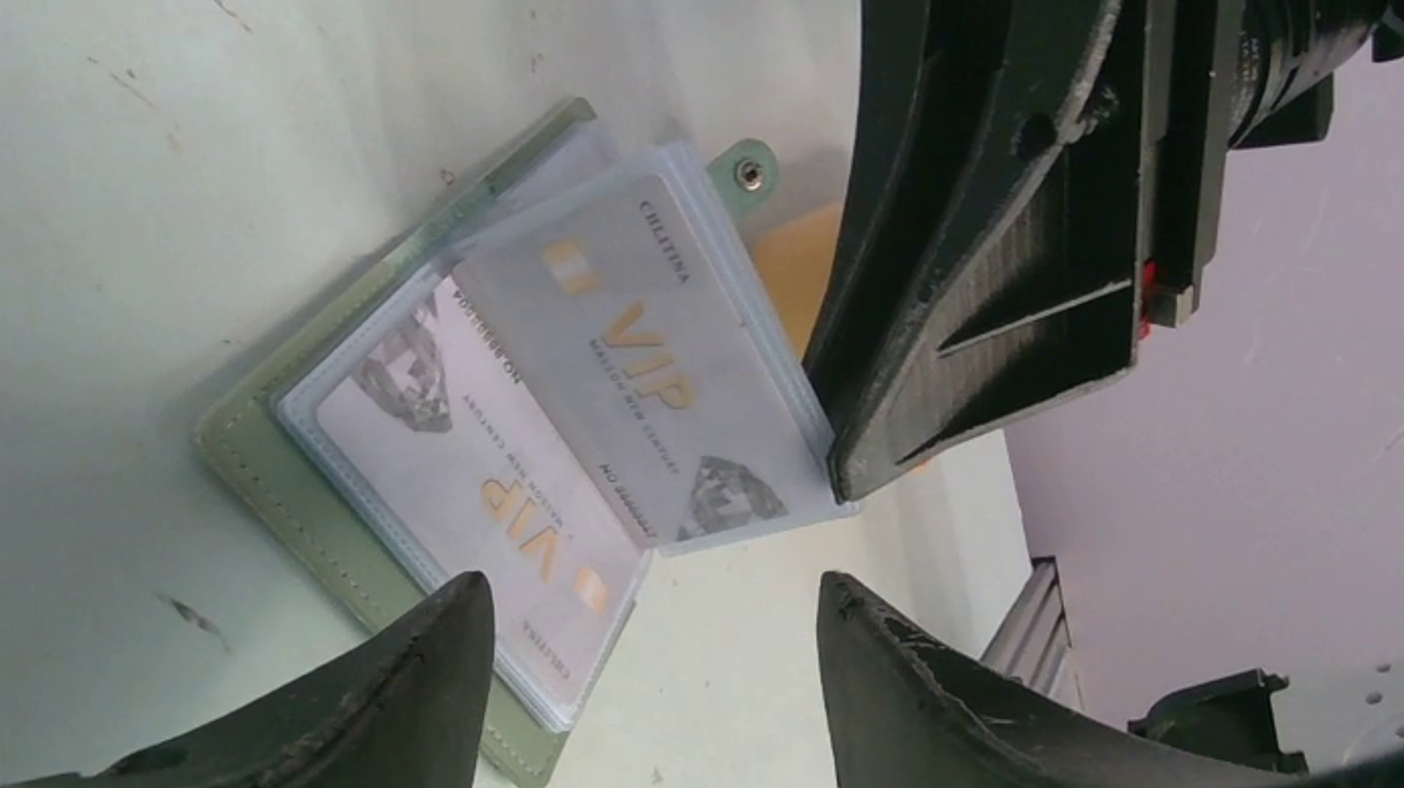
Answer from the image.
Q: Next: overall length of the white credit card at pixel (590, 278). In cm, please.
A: 8.6 centimetres
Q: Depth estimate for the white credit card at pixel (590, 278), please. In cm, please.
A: 17.8 centimetres
